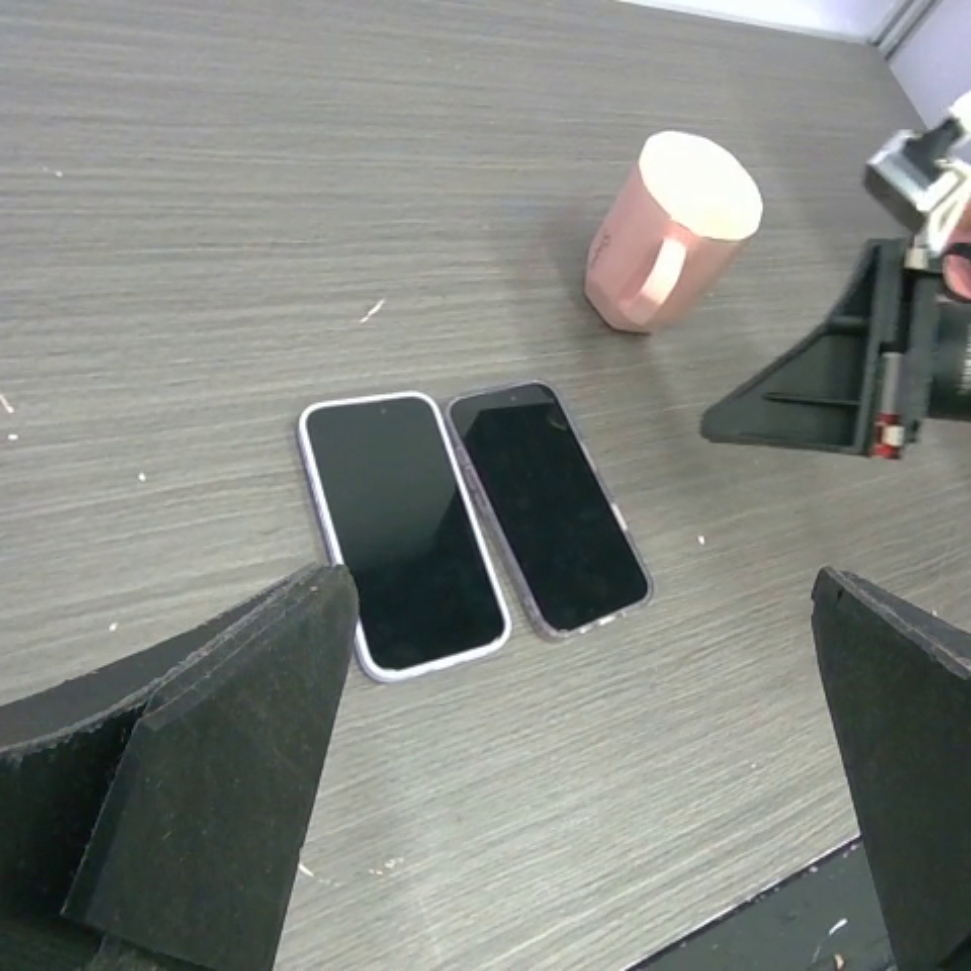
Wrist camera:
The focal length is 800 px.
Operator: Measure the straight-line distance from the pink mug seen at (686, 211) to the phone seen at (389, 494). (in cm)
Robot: 22.6 cm
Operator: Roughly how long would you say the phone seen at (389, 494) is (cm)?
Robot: 15.0 cm
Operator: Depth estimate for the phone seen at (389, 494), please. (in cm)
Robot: 40.5 cm
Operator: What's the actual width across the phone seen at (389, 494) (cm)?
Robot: 7.6 cm
